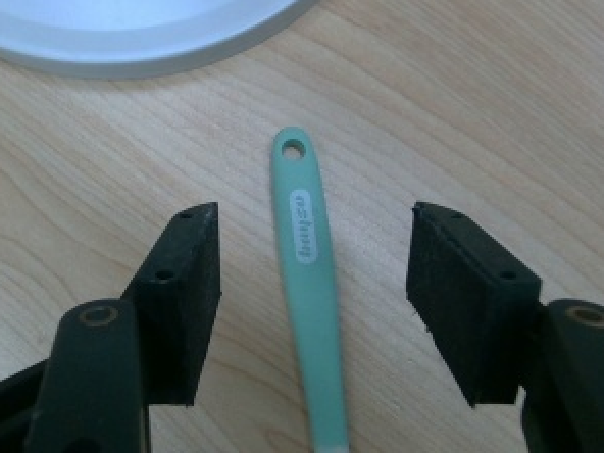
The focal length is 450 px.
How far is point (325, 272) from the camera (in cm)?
14.7
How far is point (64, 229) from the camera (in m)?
0.154
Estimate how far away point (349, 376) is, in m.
0.150
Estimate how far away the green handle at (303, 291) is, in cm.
15.0
